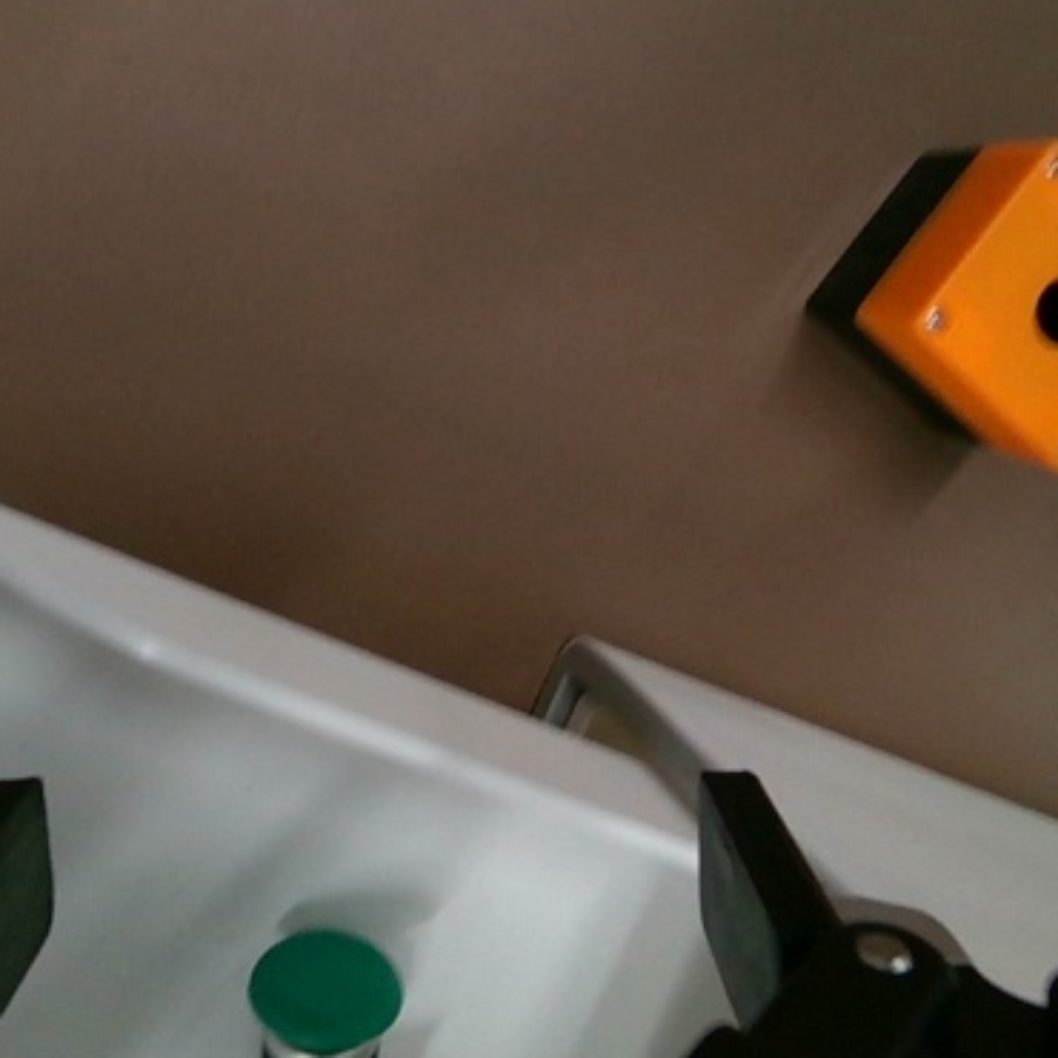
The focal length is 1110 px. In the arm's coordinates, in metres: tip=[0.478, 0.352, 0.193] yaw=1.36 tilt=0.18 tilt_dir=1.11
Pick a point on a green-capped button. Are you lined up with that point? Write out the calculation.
Green-capped button: at (321, 987)
Spot straight below the gripper: (301, 481)
Offset right in the image ≈ -0.004 m
Offset up in the image ≈ -0.111 m
Image right, in the arm's axes = (cos(yaw), sin(yaw)) = (cos(1.36), sin(1.36)) = (0.209, 0.978)
Image up, in the arm's axes = (-sin(yaw), cos(yaw)) = (-0.978, 0.209)
Move = offset right × image right + offset up × image up = -0.004 × (0.209, 0.978) + (-0.111) × (-0.978, 0.209) = (0.108, -0.027) m
Target = tip + move = (0.478, 0.352) + (0.108, -0.027) = (0.586, 0.325) m
Length of the move = √(0.108² + (-0.027)²) = 0.111 m
Lined up (within 0.02 m)? 0.111 ≥ 0.02, so no
